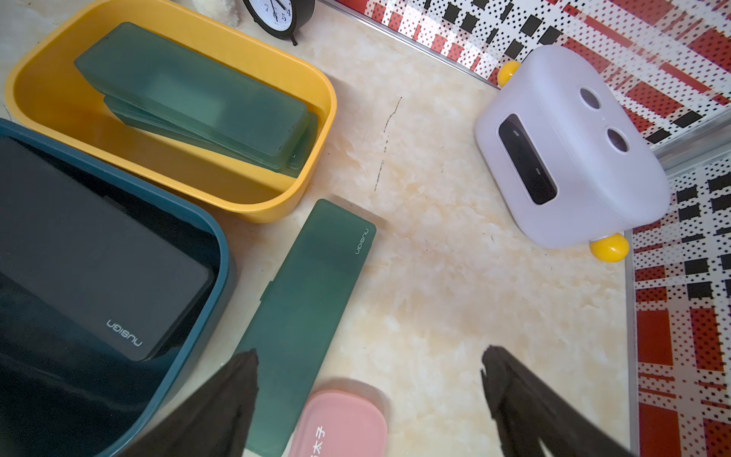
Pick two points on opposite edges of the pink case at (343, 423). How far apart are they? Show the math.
Actual size ≈ 7.7 cm
Edges: (298, 423), (385, 423)
Size in the image = 385 − 298 = 87 px
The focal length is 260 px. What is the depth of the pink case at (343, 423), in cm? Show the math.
Depth = focal length × actual size ÷ size in the image = 260 × 7.7 ÷ 87 = 23.0 cm
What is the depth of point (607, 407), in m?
0.277
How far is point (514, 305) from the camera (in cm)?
29.5
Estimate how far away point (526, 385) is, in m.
0.074
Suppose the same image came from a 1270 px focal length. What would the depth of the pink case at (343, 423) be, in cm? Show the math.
Depth = focal length × actual size ÷ size in the image = 1270 × 7.7 ÷ 87 = 112.4 cm
